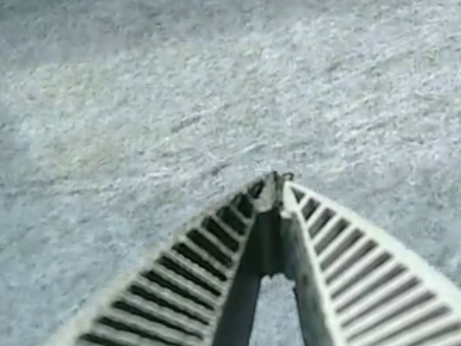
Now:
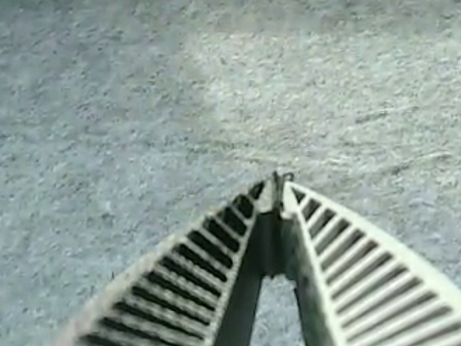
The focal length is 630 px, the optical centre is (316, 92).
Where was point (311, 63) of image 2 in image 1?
[121, 81]
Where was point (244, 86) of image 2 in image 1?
[56, 118]
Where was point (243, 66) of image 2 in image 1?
[52, 98]
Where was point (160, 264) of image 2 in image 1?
on the gripper
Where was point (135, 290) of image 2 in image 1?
on the gripper
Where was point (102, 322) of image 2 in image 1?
on the gripper
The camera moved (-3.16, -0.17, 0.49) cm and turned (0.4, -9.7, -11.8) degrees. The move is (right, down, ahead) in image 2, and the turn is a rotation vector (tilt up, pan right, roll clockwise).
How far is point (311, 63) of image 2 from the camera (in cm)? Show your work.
In image 1: (121, 81)
Lens distortion: small
With the camera's turn undone = (121, 81) rotated by (-0.4, 9.7, 11.8) degrees = (238, 58)
Disparity in x = 238 - 311 = -73 px
Pixels from centre = 238 - 316 = -78 px
Depth = (focal length × move right - pixels from centre × move ahead) / disparity = (630 × (-3.16) - (-78) × 0.49) / (-73) = (-1990.8 - (-38.22)) / (-73) = -1952.58 / (-73) = 26.7 cm
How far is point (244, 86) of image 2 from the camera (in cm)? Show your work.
In image 1: (56, 118)
Lens distortion: small
With the camera's turn undone = (56, 118) rotated by (-0.4, 9.7, 11.8) degrees = (173, 81)
Disparity in x = 173 - 244 = -71 px
Pixels from centre = 173 - 316 = -143 px
Depth = (focal length × move right - pixels from centre × move ahead) / disparity = (630 × (-3.16) - (-143) × 0.49) / (-71) = (-1990.8 - (-70.07)) / (-71) = -1920.73 / (-71) = 27.1 cm
